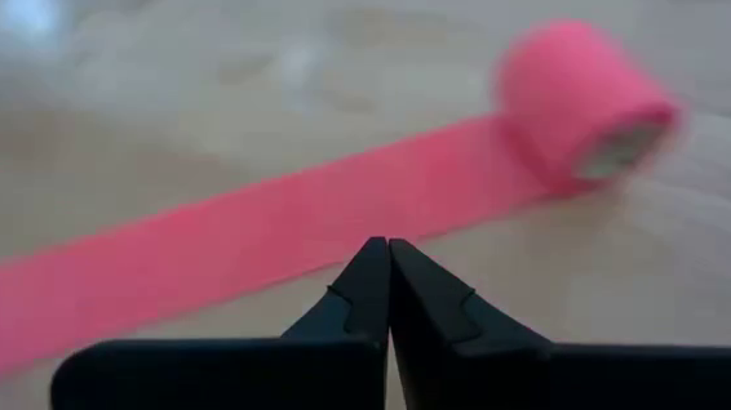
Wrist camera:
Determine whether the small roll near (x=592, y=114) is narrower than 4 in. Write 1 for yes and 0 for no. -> 1
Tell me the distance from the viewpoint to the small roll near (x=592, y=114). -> Maybe 14.0 cm.
